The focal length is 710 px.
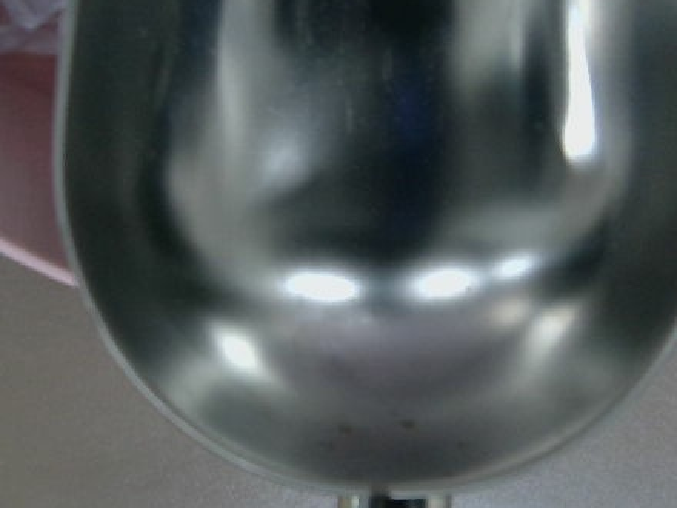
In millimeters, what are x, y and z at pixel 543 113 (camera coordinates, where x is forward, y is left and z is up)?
(119, -34, 23)

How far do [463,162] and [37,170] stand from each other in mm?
79

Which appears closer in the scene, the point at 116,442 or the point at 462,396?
the point at 462,396

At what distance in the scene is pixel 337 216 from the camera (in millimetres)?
116

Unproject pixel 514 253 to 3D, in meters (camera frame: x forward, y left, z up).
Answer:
(0.118, -0.029, 0.000)

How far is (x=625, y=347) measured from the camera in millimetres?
117

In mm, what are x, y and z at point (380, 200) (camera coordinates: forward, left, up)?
(116, -7, 9)

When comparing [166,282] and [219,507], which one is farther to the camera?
[219,507]

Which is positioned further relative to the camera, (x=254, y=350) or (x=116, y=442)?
(x=116, y=442)

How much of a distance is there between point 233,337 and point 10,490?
0.634 ft

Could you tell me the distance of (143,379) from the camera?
0.111 m

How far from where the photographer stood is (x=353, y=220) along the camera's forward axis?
0.116 meters

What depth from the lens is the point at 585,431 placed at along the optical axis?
4.53 inches

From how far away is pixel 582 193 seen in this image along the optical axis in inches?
4.71

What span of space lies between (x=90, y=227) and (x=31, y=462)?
179 millimetres

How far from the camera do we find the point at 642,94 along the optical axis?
0.119 m

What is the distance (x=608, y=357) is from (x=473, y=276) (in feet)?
0.083

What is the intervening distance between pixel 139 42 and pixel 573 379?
0.087 meters

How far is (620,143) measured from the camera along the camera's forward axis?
0.119 metres

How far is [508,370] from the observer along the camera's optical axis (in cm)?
11.4
